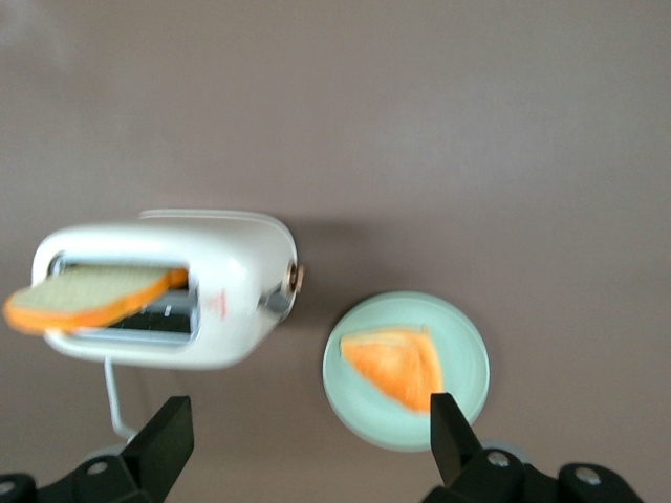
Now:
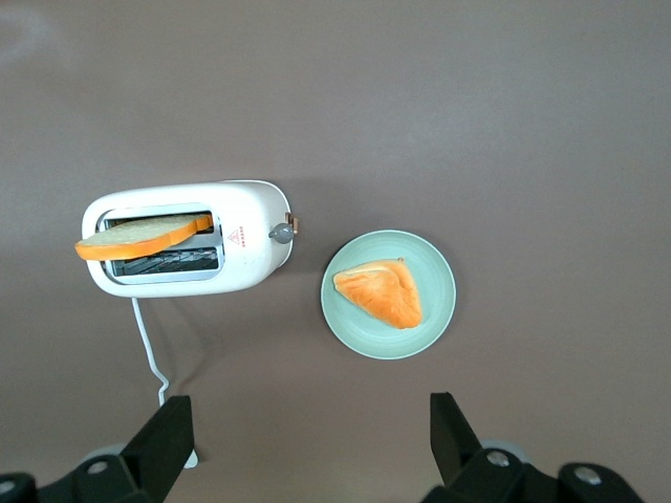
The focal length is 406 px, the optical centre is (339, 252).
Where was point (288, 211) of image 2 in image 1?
[294, 258]
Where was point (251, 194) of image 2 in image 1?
[240, 249]
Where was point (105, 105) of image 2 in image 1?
[94, 110]
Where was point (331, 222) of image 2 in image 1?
[345, 274]
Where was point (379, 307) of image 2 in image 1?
[391, 386]
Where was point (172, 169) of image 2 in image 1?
[164, 191]
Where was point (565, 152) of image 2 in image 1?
[651, 218]
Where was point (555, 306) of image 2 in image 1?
[614, 407]
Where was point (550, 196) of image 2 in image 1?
[625, 271]
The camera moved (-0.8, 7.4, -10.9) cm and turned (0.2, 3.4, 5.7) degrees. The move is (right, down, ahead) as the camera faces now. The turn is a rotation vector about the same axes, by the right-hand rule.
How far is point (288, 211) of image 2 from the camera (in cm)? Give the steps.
Match in image 1: (294, 258)
Lens distortion: small
Corrected for the turn = (294, 258) rotated by (-0.2, -3.4, -5.7) degrees = (270, 265)
Disparity in y = 265 − 211 = 54 px
Pixels from centre = 265 − 252 = 13 px
Depth = (focal length × move down − pixels from centre × move ahead) / disparity = (406 × 7.4 − 13 × (-10.9)) / 54 = (3004.4 − (-141.7)) / 54 = 3146.1 / 54 = 58.3 cm
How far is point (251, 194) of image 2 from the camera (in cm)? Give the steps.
Match in image 1: (240, 249)
Lens distortion: small
Corrected for the turn = (240, 249) rotated by (-0.2, -3.4, -5.7) degrees = (214, 262)
Disparity in y = 262 − 194 = 68 px
Pixels from centre = 262 − 252 = 10 px
Depth = (focal length × move down − pixels from centre × move ahead) / disparity = (406 × 7.4 − 10 × (-10.9)) / 68 = (3004.4 − (-109)) / 68 = 3113.4 / 68 = 45.8 cm
